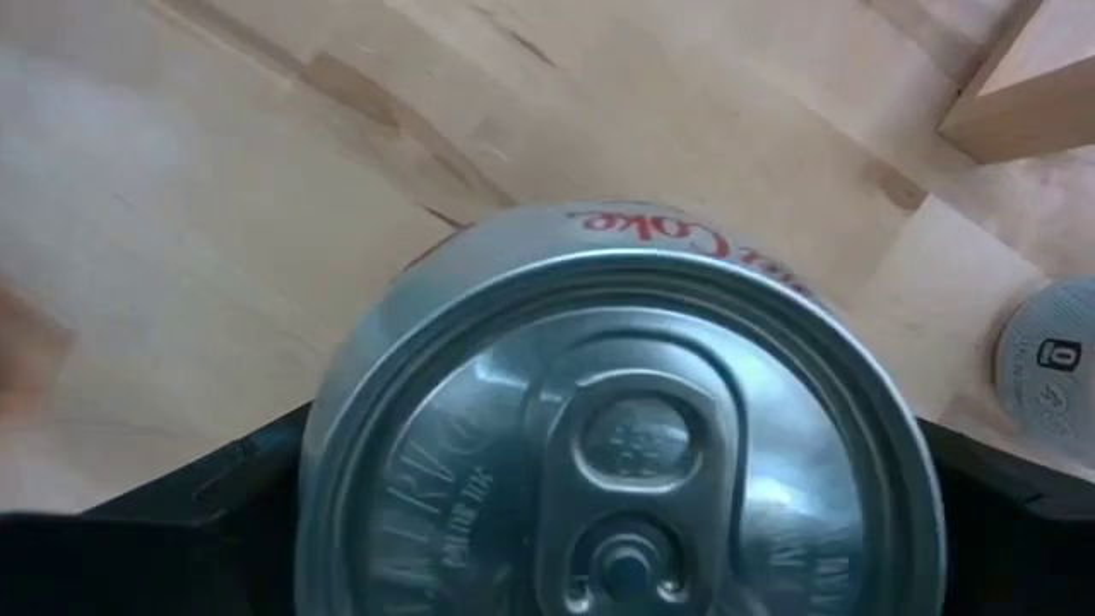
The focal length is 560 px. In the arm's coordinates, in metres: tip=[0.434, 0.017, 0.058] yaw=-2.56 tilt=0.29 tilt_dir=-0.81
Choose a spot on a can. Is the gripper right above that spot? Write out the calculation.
Can: pixel (1044, 368)
Going straight down, the gripper lands at: (597, 397)
Error right in the picture ~ 0.125 m
Error up in the picture ~ -0.002 m
Picture right, in the arm's axes = (cos(yaw), sin(yaw)) = (cos(-2.56), sin(-2.56)) = (-0.836, -0.549)
Picture up, in the arm's axes = (-sin(yaw), cos(yaw)) = (0.549, -0.836)
Move = error right * picture right + error up * picture up = 0.125 * (-0.836, -0.549) + (-0.002) * (0.549, -0.836) = (-0.106, -0.067) m
Goal = tip + move = (0.434, 0.017) + (-0.106, -0.067) = (0.328, -0.050) m
Length of the move = sqrt((-0.106)**2 + (-0.067)**2) = 0.125 m
Lined up (within 0.02 m)? 0.125 >= 0.02, so no
